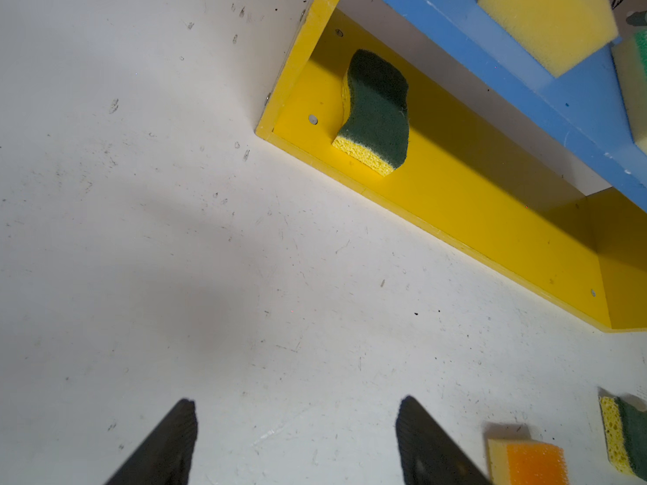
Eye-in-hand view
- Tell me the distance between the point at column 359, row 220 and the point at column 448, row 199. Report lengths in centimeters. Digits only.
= 11.7
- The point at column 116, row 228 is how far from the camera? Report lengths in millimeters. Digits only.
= 179
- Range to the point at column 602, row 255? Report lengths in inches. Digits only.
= 18.0
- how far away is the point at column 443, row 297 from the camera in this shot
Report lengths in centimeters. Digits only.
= 30.4
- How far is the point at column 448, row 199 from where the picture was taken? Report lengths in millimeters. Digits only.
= 334
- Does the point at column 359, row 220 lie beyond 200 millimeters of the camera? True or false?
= True
